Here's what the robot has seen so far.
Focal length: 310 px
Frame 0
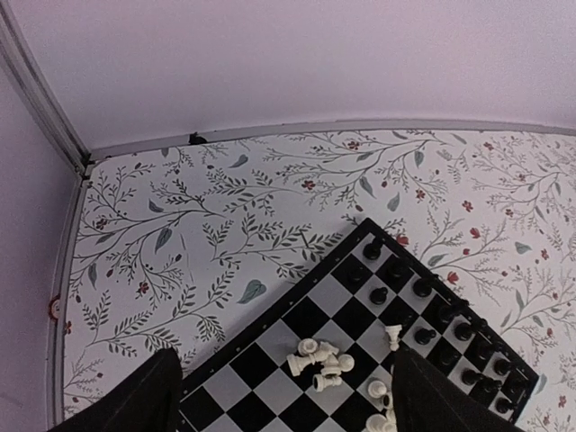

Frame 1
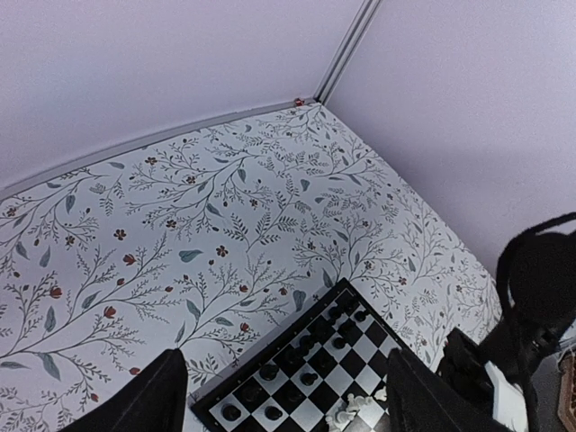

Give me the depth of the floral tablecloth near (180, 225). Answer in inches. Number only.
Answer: 16.2
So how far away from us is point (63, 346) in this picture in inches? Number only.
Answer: 10.1
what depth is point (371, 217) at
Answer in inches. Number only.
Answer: 22.5
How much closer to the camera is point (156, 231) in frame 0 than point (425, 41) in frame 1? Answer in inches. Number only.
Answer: 9.8
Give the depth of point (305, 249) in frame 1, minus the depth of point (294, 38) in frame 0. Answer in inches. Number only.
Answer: 5.6
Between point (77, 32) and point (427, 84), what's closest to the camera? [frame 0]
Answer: point (77, 32)
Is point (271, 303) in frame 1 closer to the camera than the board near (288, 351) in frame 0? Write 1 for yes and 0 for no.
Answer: 0
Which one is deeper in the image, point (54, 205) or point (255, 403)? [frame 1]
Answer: point (54, 205)
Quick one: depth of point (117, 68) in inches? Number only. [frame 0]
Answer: 12.4
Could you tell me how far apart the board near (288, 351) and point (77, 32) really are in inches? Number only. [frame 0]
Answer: 16.2
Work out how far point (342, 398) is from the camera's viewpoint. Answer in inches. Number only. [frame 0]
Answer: 9.1
